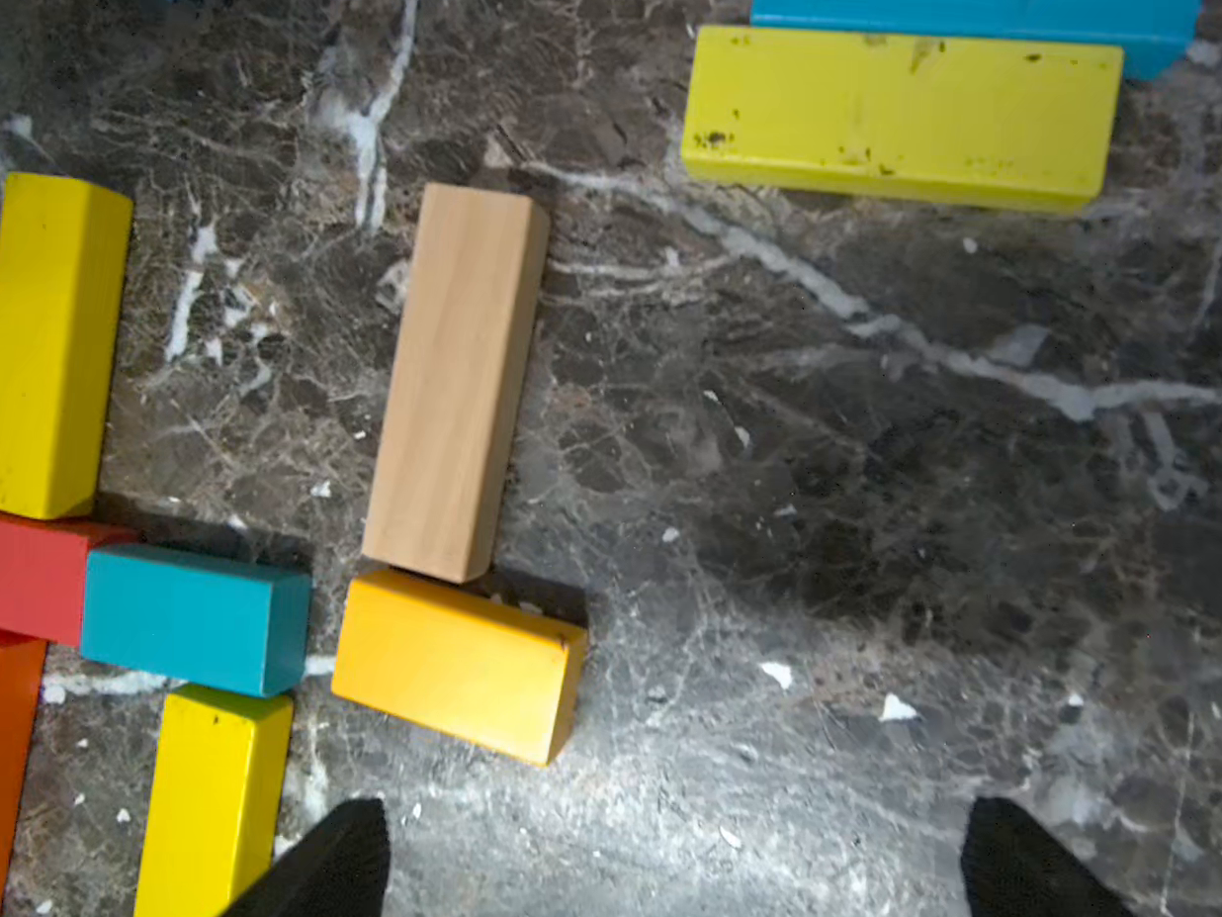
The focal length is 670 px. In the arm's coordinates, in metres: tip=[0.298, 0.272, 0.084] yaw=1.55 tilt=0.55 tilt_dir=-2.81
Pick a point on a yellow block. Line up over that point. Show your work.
Yellow block: pixel (839, 113)
Going straight down, the gripper lands at: (733, 686)
Offset right in the picture ≈ 0.025 m
Offset up in the picture ≈ 0.124 m
Picture right, in the arm's axes = (cos(yaw), sin(yaw)) = (cos(1.55), sin(1.55)) = (0.021, 1.000)
Picture up, in the arm's axes = (-sin(yaw), cos(yaw)) = (-1.000, 0.021)
Move = offset right × picture right + offset up × picture up = 0.025 × (0.021, 1.000) + 0.124 × (-1.000, 0.021) = (-0.123, 0.028) m
New position = tip + move = (0.298, 0.272) + (-0.123, 0.028) = (0.175, 0.300) m
Length of the move = √((-0.123)² + 0.028²) = 0.126 m
Lined up before the move (within 0.02 m)? 0.126 ≥ 0.02, so no
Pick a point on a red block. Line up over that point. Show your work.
Red block: pixel (2, 570)
Going straight down, the gripper lands at: (733, 686)
Offset right in the picture ≈ -0.207 m
Offset up in the picture ≈ 0.022 m
Picture right, in the arm's axes = (cos(yaw), sin(yaw)) = (cos(1.55), sin(1.55)) = (0.021, 1.000)
Picture up, in the arm's axes = (-sin(yaw), cos(yaw)) = (-1.000, 0.021)
Move = offset right × picture right + offset up × picture up = -0.207 × (0.021, 1.000) + 0.022 × (-1.000, 0.021) = (-0.026, -0.207) m
New position = tip + move = (0.298, 0.272) + (-0.026, -0.207) = (0.272, 0.065) m
Length of the move = √((-0.026)² + (-0.207)²) = 0.209 m
Lined up before the move (within 0.02 m)? 0.209 ≥ 0.02, so no
